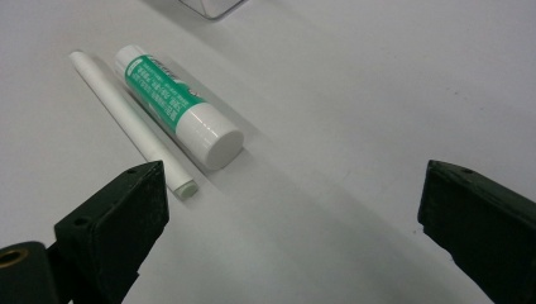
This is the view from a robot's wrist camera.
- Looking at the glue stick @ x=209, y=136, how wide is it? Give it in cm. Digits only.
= 2.5
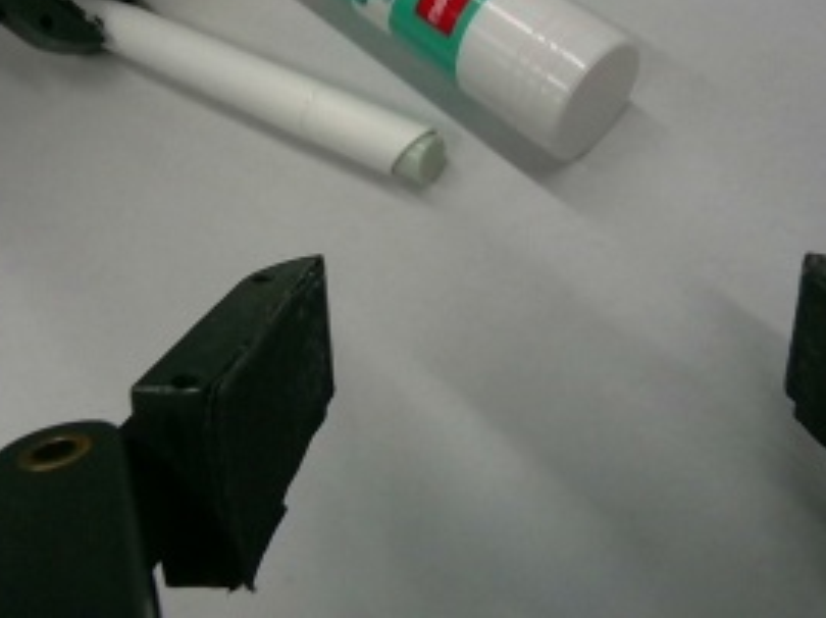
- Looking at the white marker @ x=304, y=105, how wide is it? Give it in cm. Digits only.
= 1.2
